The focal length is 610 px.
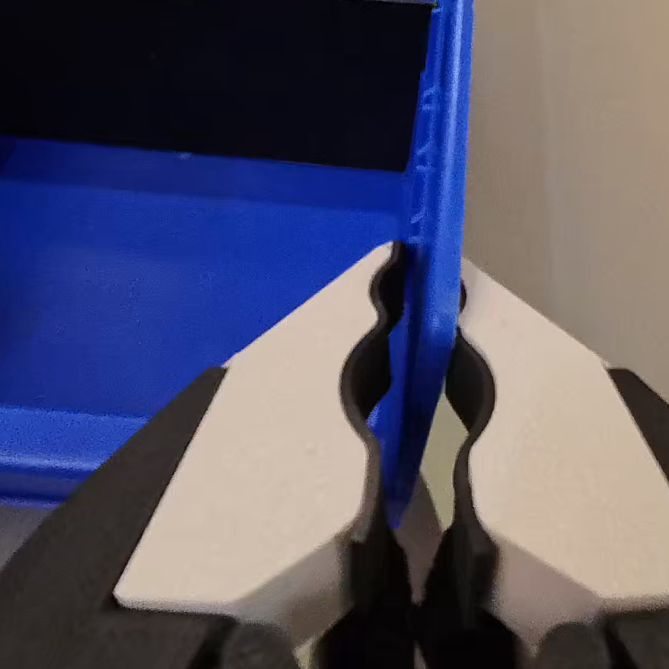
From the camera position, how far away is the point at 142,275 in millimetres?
236

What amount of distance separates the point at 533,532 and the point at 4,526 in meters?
0.17

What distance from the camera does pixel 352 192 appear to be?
25.0 cm

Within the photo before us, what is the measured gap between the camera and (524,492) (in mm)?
73

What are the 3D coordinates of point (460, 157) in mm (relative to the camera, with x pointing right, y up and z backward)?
(27, 38, -125)

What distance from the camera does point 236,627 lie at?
2.56 inches

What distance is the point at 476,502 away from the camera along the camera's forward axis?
0.239 feet

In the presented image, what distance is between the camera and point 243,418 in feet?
0.29

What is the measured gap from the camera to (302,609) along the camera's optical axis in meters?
0.07

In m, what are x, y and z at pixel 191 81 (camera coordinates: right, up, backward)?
(-0.049, 0.092, -0.229)

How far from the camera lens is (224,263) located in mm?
236

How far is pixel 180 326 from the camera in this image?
0.735 ft

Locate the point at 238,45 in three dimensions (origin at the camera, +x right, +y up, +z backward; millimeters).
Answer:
(-30, 98, -211)
